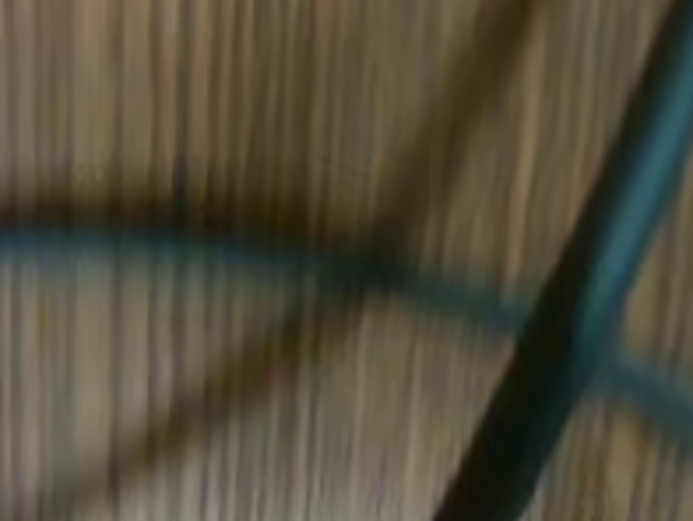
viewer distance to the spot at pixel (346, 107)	3.7 in
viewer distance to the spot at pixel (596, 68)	3.4 in
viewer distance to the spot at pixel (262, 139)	3.8 in
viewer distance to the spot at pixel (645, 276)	3.5 in
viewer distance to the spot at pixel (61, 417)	4.2 in
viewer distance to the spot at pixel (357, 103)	3.6 in
